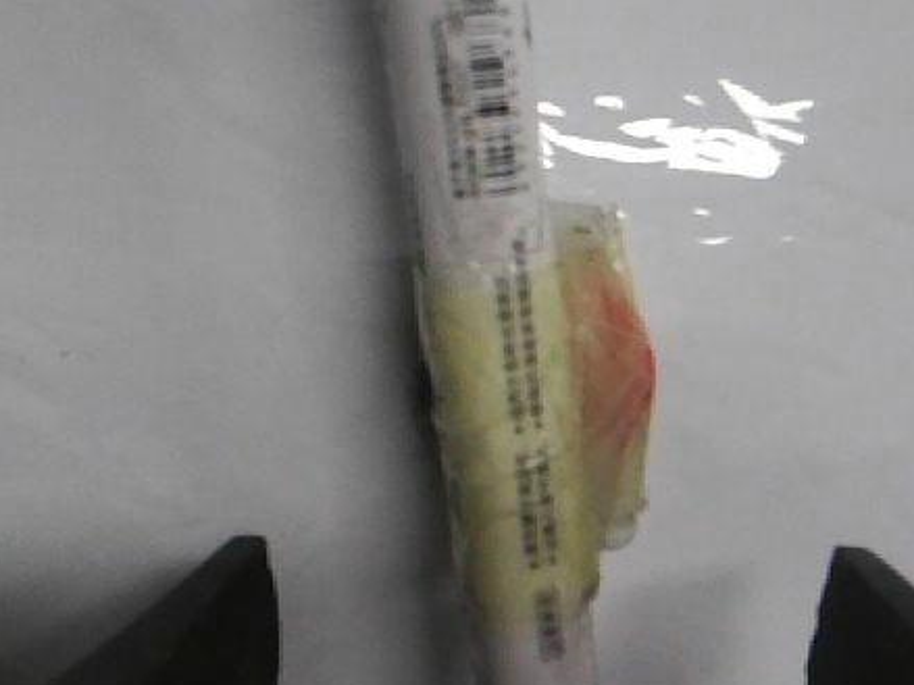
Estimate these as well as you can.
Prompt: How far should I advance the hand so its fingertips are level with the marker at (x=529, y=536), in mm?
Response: ~7 mm

